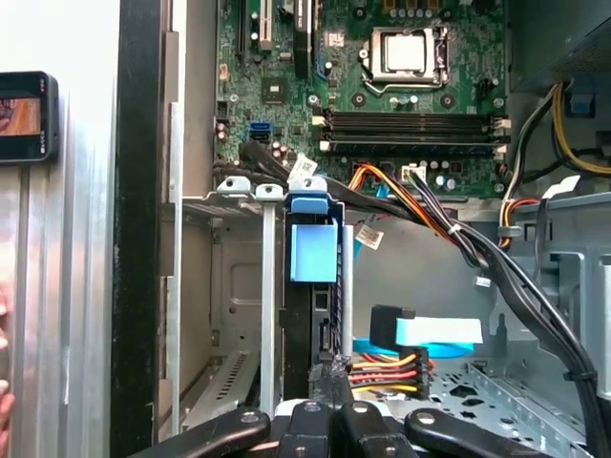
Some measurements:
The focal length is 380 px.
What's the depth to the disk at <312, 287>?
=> about 7.0 in
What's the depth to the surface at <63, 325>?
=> about 13.0 in
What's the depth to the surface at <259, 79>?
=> about 12.4 in
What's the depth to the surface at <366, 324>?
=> about 13.1 in
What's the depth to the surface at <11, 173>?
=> about 13.0 in
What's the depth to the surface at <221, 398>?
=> about 8.6 in
